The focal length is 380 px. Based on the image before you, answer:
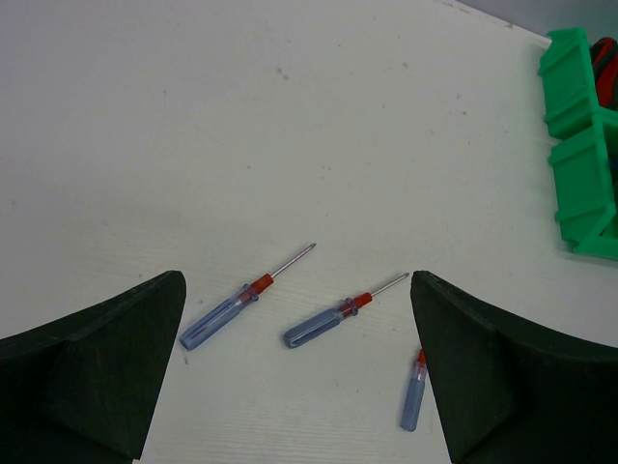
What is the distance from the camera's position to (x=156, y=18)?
42.6cm

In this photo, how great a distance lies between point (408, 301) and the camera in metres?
0.425

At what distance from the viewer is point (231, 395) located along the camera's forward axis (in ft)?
1.149

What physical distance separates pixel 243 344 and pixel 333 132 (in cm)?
26.2

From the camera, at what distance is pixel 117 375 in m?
0.099

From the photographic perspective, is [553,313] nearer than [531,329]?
No

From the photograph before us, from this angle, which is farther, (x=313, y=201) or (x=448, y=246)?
(x=448, y=246)

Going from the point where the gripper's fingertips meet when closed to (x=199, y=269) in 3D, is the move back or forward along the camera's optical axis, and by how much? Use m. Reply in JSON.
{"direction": "forward", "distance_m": 0.220}

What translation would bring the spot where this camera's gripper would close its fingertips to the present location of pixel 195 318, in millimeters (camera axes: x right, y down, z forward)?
(-104, 61, 208)

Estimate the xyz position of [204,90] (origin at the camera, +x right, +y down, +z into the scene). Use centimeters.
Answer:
(-12.0, -16.4, 42.0)

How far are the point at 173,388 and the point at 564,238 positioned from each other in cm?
52.0

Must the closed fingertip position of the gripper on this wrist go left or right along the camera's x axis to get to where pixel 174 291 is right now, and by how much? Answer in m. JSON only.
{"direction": "left", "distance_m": 0.045}

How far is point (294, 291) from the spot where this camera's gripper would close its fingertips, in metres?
0.245

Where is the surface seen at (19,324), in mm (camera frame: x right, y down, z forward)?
(-248, 74, 317)

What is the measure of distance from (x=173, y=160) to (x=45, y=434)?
350 mm

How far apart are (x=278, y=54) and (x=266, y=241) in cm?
23.6

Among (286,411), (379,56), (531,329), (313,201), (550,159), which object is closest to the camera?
(531,329)

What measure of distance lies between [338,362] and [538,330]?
32.0 centimetres

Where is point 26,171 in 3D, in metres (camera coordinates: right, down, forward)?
(-0.267, -0.062, 0.349)

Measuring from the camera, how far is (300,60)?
1.529 ft

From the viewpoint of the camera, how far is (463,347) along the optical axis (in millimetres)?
100

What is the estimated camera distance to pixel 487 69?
558 mm

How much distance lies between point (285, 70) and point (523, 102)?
0.368m

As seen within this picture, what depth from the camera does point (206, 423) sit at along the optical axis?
33.9 cm

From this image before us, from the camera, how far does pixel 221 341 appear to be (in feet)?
1.179

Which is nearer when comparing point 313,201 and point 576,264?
point 313,201

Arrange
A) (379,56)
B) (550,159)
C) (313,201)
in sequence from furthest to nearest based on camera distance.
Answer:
(550,159), (379,56), (313,201)
